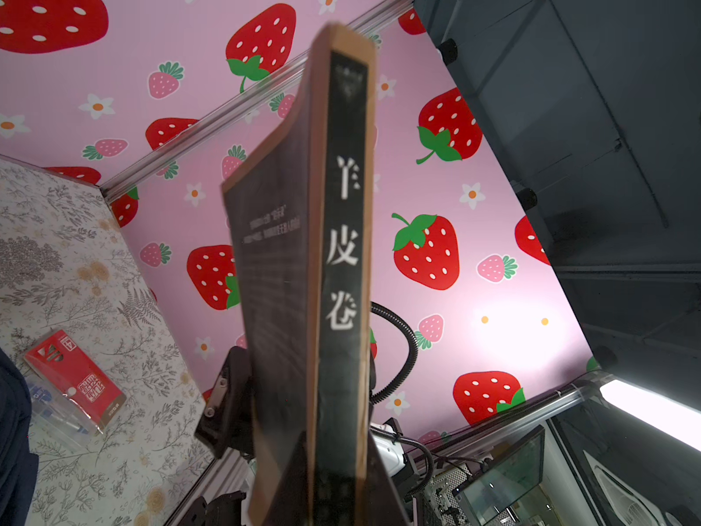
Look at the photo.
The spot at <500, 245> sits 76 centimetres from the camera.
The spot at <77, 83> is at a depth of 53 centimetres.
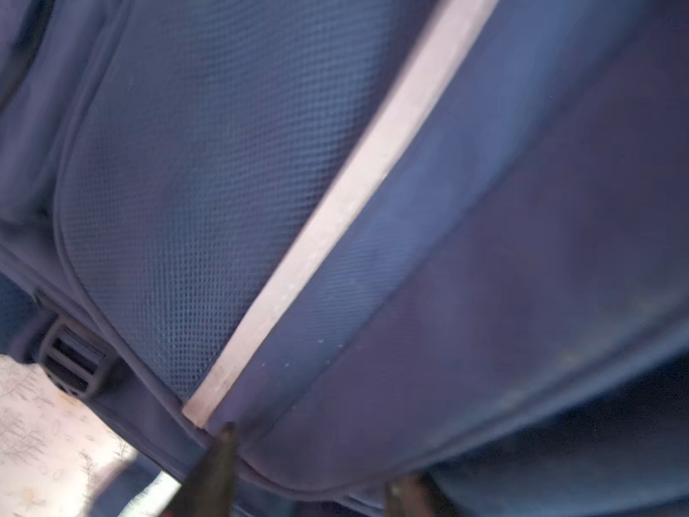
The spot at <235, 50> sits 8 centimetres from the camera.
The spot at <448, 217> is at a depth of 7 centimetres.
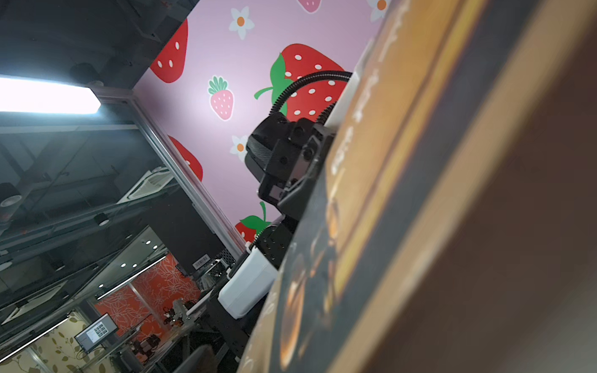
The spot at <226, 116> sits 74 centimetres from the camera.
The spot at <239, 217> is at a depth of 79 centimetres.
